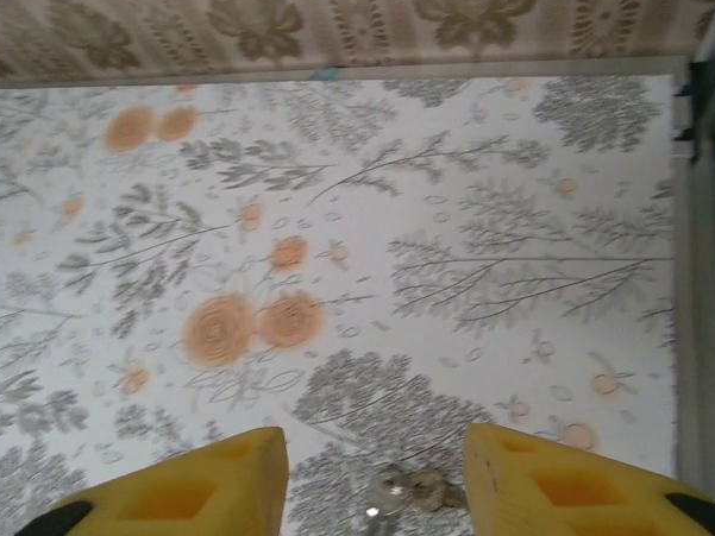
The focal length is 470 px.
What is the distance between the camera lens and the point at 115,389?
25.1 cm

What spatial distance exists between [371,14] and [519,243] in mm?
169

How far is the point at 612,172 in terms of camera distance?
0.730 ft

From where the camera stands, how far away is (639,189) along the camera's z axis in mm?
215

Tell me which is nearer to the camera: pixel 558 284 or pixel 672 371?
pixel 672 371

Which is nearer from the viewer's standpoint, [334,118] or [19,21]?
[334,118]

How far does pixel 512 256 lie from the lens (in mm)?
220

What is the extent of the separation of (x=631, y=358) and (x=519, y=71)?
0.577ft

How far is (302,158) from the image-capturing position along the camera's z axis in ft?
0.916

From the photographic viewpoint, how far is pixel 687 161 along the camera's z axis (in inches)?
8.56

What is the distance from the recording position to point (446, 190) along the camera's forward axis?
0.799 ft

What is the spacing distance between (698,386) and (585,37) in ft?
0.649

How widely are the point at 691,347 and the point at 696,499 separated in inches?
6.09

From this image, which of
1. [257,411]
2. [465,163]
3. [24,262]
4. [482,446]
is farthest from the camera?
[24,262]

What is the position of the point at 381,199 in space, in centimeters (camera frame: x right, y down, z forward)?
(1.3, -3.7, 25.3)

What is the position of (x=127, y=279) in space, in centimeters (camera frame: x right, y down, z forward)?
(-13.7, 0.7, 27.9)

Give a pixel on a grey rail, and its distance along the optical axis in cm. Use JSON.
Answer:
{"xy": [706, 319], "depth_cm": 18.8}

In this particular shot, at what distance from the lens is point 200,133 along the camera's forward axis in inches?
12.30
